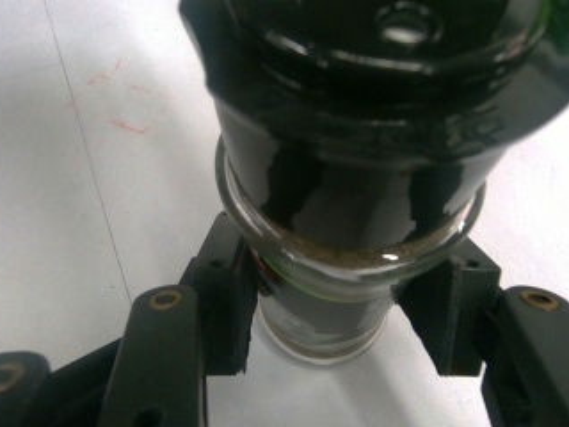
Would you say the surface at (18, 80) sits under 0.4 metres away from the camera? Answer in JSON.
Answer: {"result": true}
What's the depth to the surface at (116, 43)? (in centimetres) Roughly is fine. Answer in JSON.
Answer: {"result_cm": 20}
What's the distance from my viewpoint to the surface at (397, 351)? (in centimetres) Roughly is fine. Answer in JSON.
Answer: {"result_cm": 12}
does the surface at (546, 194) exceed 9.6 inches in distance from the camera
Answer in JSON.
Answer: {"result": false}
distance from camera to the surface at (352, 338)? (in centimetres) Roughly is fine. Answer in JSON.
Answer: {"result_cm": 9}
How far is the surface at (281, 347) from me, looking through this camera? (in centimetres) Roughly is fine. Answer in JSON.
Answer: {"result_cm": 12}
